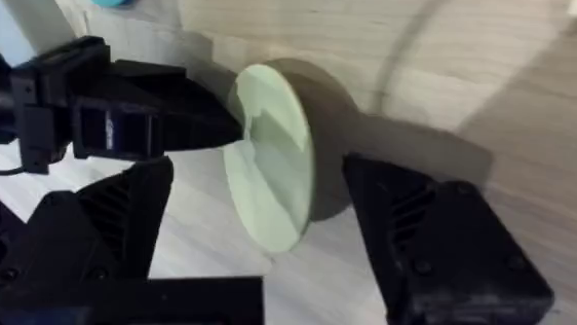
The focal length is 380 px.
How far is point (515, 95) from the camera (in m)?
0.165
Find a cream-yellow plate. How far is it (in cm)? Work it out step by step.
Pixel: (269, 159)
Endpoints: (262, 65), (275, 251)
Size in pixels = sqrt((275 - 262)^2 + (251 - 65)^2) = 186 px
Physical size: about 10.9 cm
Depth = focal length * physical size / size in pixels = 380 * 10.9 / 186 = 22.3 cm
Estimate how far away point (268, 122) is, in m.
0.227
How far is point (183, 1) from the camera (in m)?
0.278
